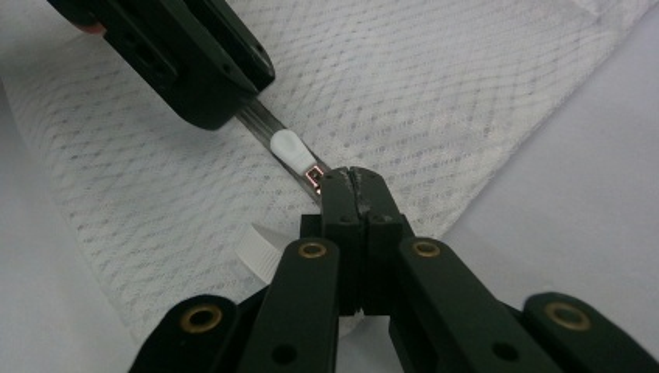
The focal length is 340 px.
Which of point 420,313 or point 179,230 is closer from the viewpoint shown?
point 420,313

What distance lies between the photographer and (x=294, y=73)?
151mm

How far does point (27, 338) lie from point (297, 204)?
0.342 feet

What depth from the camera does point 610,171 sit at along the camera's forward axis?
0.11m

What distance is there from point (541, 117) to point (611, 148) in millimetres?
23

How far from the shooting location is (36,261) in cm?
12.7

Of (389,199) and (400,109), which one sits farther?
(400,109)

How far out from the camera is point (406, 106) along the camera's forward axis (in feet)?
0.44

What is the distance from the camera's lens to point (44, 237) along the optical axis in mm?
131

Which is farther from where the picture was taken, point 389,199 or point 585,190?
point 585,190

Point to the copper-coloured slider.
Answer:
(314, 177)

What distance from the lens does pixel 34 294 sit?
0.397ft

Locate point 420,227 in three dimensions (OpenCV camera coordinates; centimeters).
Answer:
(2.9, 1.3, 10.5)

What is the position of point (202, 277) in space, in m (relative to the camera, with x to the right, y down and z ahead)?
(-0.036, 0.026, 0.095)

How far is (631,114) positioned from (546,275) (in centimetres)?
6.9

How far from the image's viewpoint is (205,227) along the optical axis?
4.05 inches

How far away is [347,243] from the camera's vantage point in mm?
76

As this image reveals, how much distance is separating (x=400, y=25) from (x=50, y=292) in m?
0.18

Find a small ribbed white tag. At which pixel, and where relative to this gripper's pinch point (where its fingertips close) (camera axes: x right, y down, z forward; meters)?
[257,249], offset (-0.028, 0.011, -0.020)
